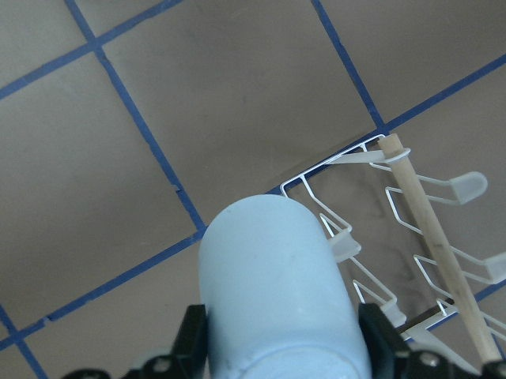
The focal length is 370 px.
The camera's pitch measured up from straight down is 4 degrees.
